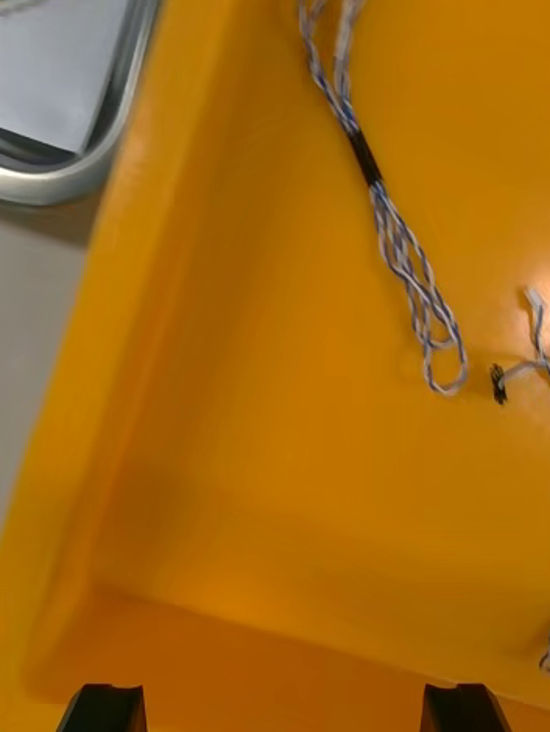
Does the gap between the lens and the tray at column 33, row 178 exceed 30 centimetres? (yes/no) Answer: no
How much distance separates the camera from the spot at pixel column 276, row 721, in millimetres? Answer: 198 millimetres
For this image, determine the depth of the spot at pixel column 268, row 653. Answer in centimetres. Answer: 23.4 centimetres
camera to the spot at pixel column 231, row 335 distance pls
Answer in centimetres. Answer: 22.7 centimetres
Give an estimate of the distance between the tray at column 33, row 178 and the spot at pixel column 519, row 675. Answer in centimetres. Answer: 27.6 centimetres
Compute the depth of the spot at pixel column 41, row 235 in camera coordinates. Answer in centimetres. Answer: 22.0 centimetres
